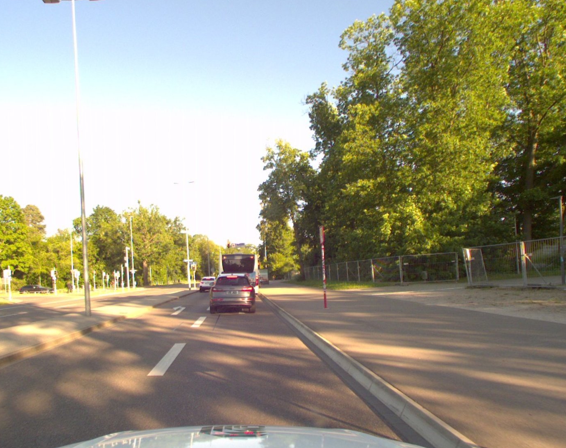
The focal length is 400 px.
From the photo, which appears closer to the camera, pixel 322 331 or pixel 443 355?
pixel 443 355

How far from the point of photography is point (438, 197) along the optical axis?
3161 cm

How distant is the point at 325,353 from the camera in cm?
777

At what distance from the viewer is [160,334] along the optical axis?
32.9 feet

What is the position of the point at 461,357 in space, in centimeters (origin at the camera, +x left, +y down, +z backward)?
(-262, 197, -615)

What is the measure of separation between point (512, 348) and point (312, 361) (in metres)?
3.09

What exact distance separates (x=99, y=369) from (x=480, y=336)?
6.92 metres

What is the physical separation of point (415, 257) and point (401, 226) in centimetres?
358

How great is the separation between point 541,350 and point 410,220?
26773 millimetres

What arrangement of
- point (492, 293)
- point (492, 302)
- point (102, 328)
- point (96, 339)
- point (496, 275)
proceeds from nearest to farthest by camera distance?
point (96, 339) → point (102, 328) → point (492, 302) → point (492, 293) → point (496, 275)

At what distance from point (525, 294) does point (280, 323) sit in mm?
8840

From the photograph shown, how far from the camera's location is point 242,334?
10.1 m

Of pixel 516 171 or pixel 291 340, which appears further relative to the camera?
pixel 516 171

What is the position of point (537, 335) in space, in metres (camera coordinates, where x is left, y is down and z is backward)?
(-4.50, 2.02, -7.64)

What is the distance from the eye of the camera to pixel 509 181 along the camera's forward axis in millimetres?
41896

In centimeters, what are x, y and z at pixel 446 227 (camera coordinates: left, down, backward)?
(-1093, 40, -2925)

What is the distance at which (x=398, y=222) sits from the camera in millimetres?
31904

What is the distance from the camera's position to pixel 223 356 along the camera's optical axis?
7.30m

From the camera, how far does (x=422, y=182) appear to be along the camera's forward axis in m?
31.4

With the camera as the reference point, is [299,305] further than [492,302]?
Yes

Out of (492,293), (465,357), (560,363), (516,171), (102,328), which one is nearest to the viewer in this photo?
(560,363)

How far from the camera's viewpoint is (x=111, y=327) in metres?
11.4

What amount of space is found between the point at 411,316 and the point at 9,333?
10.8 meters
